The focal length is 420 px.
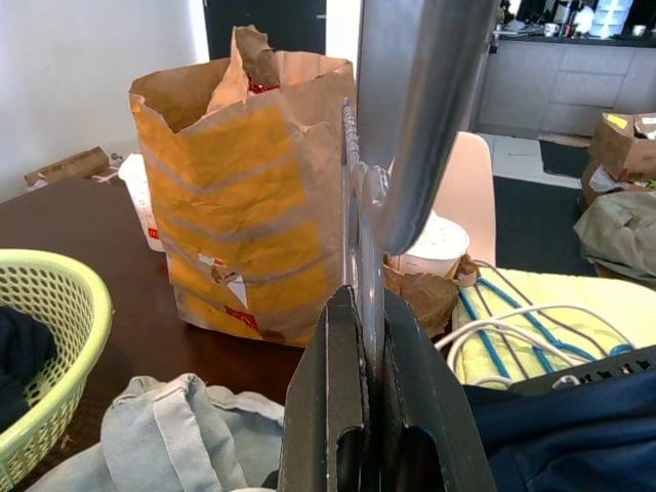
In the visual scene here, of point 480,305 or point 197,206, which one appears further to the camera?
point 480,305

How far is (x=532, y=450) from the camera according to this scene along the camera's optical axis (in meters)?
0.252

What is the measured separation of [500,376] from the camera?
363 mm

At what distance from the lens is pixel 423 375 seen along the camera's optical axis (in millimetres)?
70

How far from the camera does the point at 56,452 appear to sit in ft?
1.090

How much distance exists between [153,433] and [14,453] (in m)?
0.087

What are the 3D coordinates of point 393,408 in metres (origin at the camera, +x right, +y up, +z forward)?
(0.010, -0.027, 0.067)

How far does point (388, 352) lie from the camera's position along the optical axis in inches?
2.92

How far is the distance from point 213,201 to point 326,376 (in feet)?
0.891

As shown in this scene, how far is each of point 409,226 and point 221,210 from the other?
284 millimetres

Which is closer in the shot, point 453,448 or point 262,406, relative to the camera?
point 453,448

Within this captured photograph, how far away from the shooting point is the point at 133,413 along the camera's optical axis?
0.291 metres

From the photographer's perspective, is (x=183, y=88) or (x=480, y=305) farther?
(x=480, y=305)

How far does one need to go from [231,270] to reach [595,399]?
279mm

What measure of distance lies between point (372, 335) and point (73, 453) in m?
0.369

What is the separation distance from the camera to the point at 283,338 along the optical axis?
0.413 metres

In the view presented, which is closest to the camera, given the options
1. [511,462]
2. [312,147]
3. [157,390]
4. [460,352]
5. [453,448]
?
[453,448]

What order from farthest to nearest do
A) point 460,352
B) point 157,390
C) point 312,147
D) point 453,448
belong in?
point 460,352 → point 312,147 → point 157,390 → point 453,448

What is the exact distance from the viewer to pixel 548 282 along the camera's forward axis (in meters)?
0.492

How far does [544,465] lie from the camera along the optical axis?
0.248 meters

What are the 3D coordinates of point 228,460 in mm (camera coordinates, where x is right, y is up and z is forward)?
(-70, -150, 282)

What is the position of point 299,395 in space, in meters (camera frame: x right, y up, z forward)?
(-0.005, -0.026, 0.071)

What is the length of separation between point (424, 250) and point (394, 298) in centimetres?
33.2
